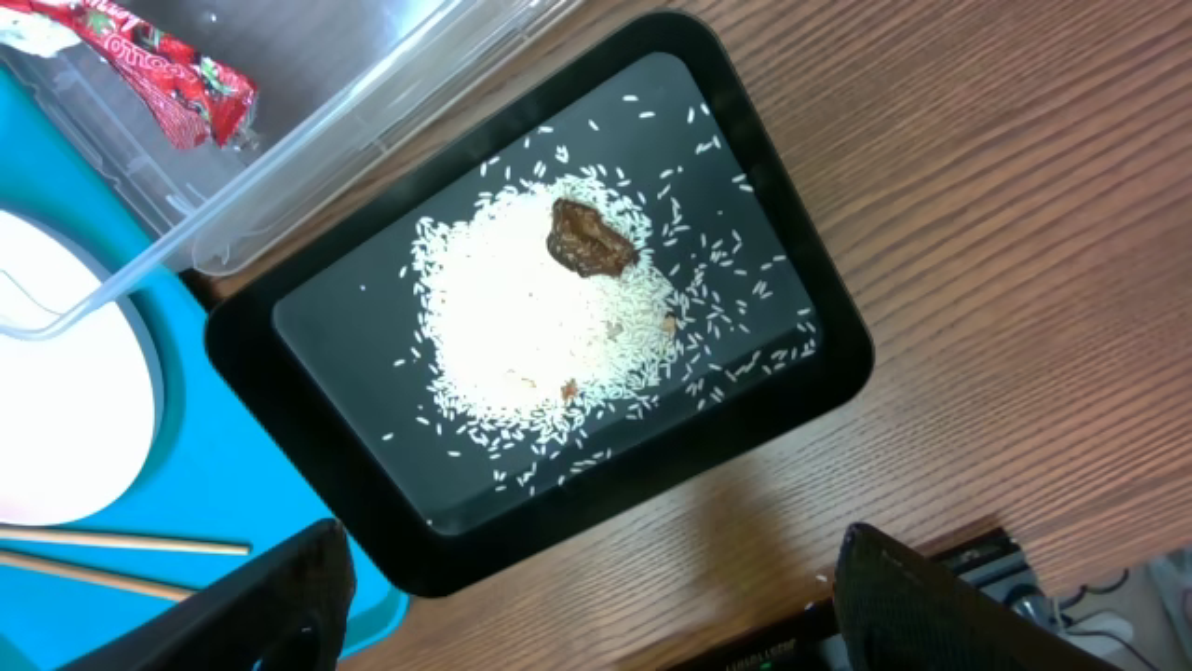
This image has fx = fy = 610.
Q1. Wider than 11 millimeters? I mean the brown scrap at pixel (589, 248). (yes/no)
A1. yes

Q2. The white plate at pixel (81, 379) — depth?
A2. The camera is 33 centimeters from the white plate at pixel (81, 379).

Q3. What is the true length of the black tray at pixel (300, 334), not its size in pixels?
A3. Somewhere around 28 centimeters.

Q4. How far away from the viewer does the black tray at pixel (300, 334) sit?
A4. The camera is 32 centimeters from the black tray at pixel (300, 334).

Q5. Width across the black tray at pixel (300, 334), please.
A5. It's about 20 centimeters across.

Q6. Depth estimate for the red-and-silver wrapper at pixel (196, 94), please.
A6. Around 24 centimeters.

